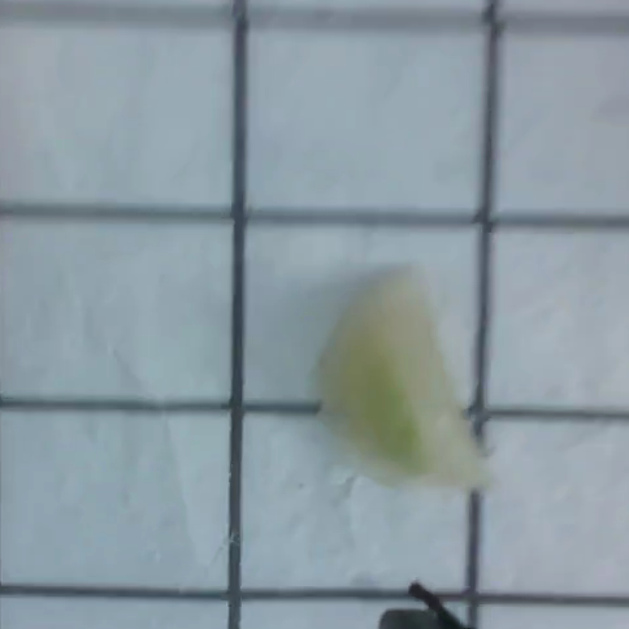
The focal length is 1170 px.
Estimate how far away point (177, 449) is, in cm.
23.3
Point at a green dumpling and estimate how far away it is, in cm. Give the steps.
Pixel: (394, 389)
Opposite edges: (353, 295), (421, 485)
Size in pixels = √((421 - 353)² + (485 - 295)²) = 202 px
True size ≈ 4.1 cm
Depth = focal length × true size / size in pixels = 1170 × 4.1 / 202 = 23.7 cm
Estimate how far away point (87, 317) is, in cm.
22.9
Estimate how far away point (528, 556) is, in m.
0.240
